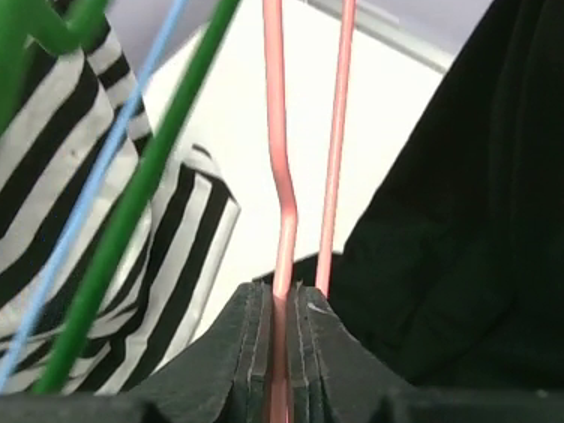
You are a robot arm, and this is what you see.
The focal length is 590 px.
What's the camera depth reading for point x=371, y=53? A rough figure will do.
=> 65 cm or so.
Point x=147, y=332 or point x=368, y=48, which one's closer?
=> Point x=147, y=332, by the look of it.
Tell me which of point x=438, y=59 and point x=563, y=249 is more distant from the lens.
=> Probably point x=438, y=59.
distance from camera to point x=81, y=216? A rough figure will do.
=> Somewhere near 44 cm.
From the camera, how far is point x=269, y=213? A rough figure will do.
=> Maybe 57 cm.
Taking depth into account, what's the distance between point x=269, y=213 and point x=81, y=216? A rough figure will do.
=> It's about 19 cm.
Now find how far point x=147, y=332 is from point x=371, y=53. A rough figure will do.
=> It comes to 38 cm.
